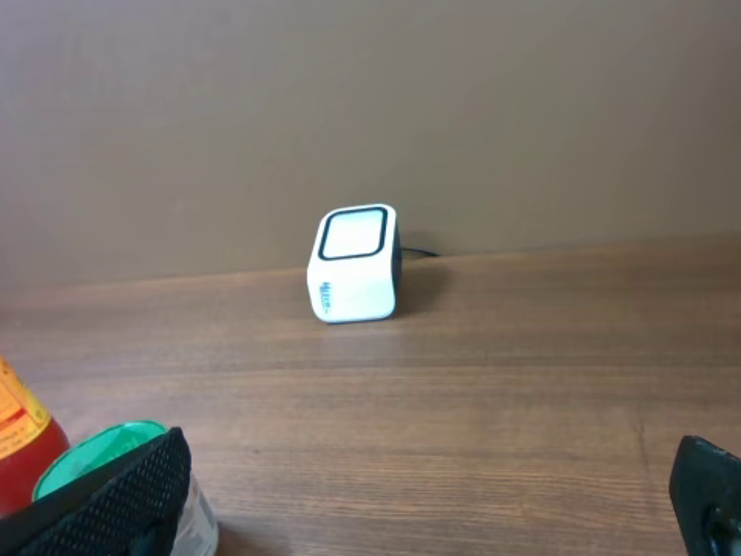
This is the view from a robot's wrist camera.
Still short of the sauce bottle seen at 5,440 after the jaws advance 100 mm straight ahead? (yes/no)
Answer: yes
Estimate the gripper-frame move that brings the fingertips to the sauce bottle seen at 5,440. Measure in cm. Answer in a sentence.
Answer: The fingertips will meet the sauce bottle seen at 5,440 after a gripper-frame move of 28.4 cm to the left, 16.6 cm down and 18.1 cm forward.
